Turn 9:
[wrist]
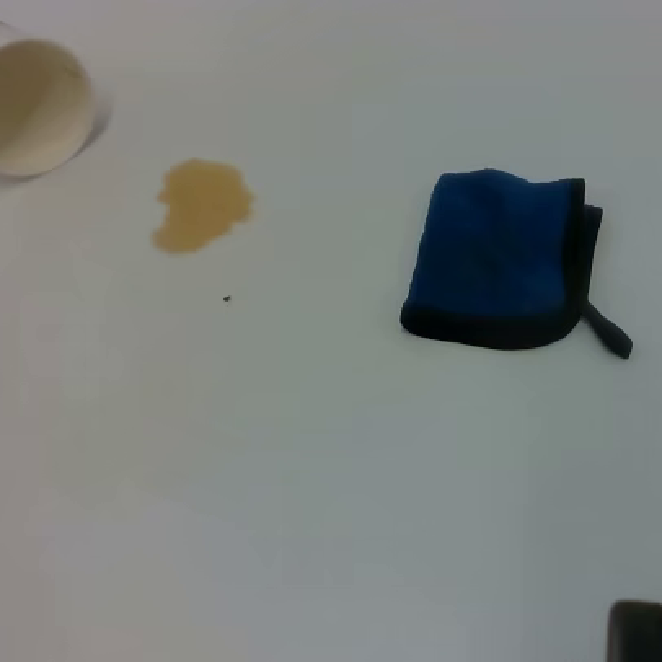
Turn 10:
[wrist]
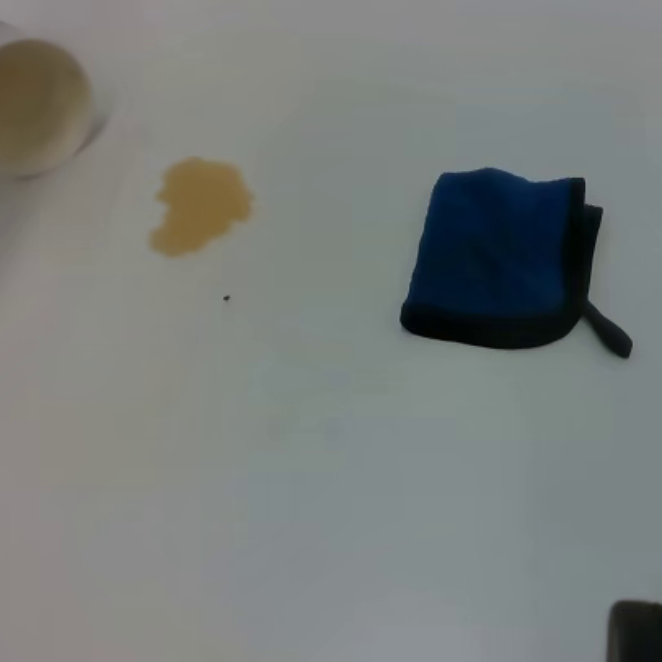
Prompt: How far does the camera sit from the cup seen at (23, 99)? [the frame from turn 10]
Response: ~63.6 cm.

